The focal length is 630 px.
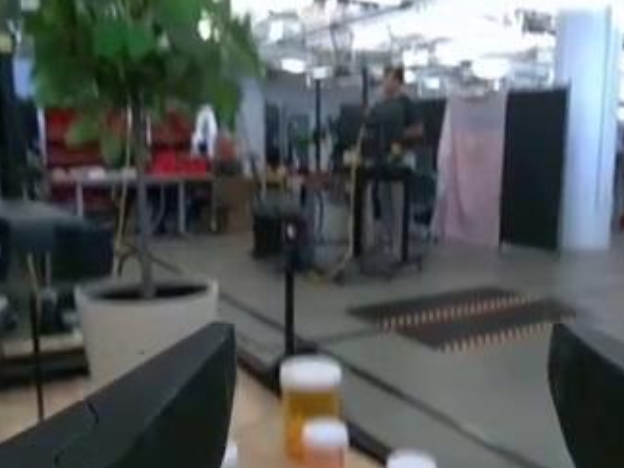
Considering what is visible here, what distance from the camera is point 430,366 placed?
3.524m

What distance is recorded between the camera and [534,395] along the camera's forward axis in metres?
3.121

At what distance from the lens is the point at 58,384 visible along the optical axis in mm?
741

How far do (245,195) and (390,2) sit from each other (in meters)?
2.195

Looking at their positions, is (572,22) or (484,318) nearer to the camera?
(484,318)

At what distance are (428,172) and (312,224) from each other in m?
1.221

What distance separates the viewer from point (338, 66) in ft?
18.810

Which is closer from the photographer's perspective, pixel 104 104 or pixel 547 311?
pixel 104 104

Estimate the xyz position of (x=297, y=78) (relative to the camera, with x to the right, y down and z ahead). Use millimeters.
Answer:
(-123, -1403, 5658)

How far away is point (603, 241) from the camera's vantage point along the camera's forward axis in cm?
558.9

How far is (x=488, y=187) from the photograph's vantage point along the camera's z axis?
5.889 meters

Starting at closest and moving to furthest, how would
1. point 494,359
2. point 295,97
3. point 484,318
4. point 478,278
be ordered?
point 494,359, point 484,318, point 478,278, point 295,97

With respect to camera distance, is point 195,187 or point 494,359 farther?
point 195,187

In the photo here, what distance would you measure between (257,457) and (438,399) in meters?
2.751

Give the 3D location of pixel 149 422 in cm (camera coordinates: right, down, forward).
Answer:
(-1.8, 2.1, 7.1)

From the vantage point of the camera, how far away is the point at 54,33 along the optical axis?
0.577 m

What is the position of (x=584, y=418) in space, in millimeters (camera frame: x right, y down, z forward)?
(40, 27, 90)

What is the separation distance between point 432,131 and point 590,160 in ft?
4.752

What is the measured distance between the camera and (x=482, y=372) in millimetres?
3447

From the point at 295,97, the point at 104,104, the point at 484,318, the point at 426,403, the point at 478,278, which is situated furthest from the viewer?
the point at 295,97

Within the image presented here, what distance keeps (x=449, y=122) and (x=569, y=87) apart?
1109 mm

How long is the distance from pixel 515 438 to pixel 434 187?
3594 millimetres

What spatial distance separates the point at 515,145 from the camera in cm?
586.6
